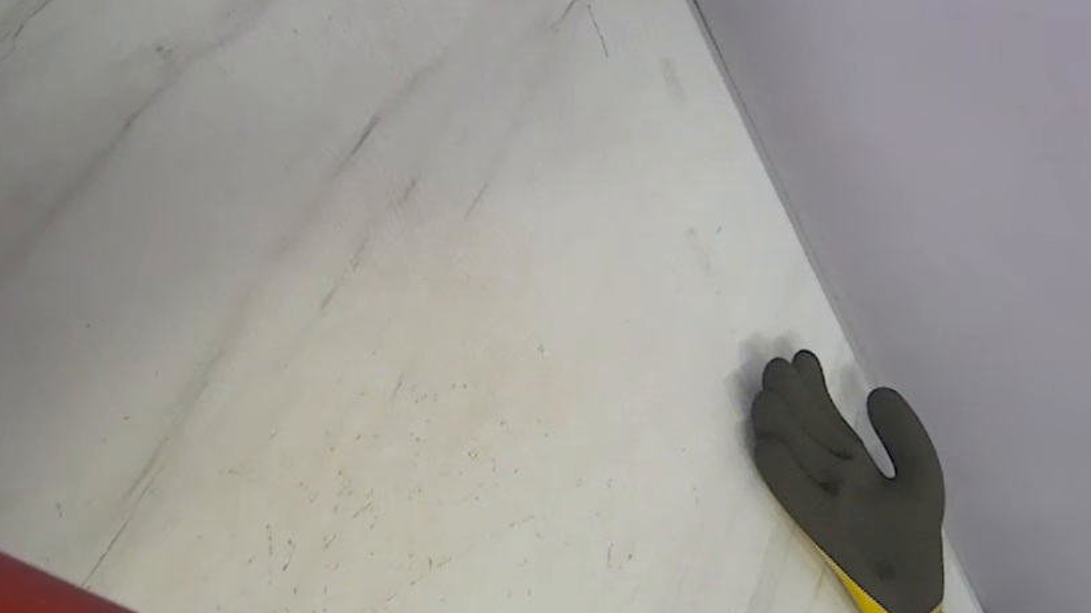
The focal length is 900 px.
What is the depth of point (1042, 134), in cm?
57.4
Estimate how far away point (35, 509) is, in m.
0.34
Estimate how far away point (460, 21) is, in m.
0.54
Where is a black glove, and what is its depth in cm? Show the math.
Position in the image: (867, 516)
Edge pixels: (766, 364), (943, 568)
Apparent size = √((943 - 766)² + (568 - 364)²) = 270 px
Real size ≈ 17.8 cm
Depth = focal length · real size / apparent size = 900 · 17.8 / 270 = 59.3 cm
